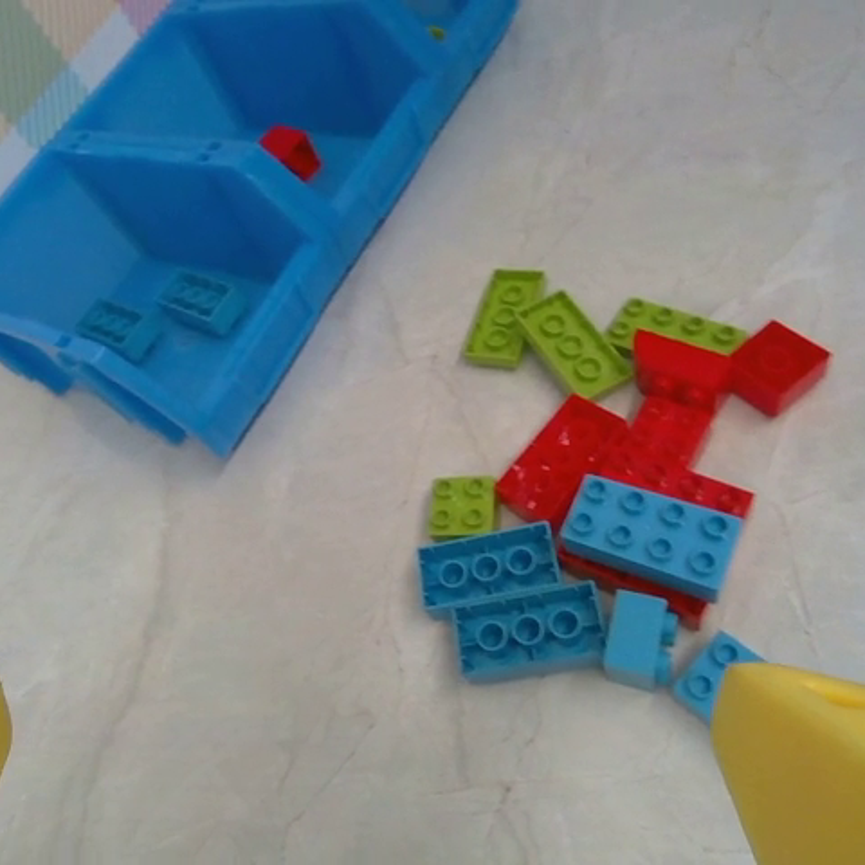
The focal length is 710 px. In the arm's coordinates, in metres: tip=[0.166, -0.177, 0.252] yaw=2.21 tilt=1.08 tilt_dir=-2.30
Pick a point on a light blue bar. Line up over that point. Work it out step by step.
Light blue bar: at (656, 536)
Going straight down, the gripper lands at: (574, 832)
Offset right in the picture ≈ 0.055 m
Offset up in the picture ≈ 0.097 m
Picture right, in the arm's axes = (cos(yaw), sin(yaw)) = (cos(2.21), sin(2.21)) = (-0.597, 0.803)
Picture up, in the arm's axes = (-sin(yaw), cos(yaw)) = (-0.803, -0.597)
Move = offset right × picture right + offset up × picture up = 0.055 × (-0.597, 0.803) + 0.097 × (-0.803, -0.597) = (-0.111, -0.014) m
New position = tip + move = (0.166, -0.177) + (-0.111, -0.014) = (0.055, -0.191) m
Length of the move = √((-0.111)² + (-0.014)²) = 0.112 m
Lined up already (within 0.02 m)? 0.112 ≥ 0.02, so no
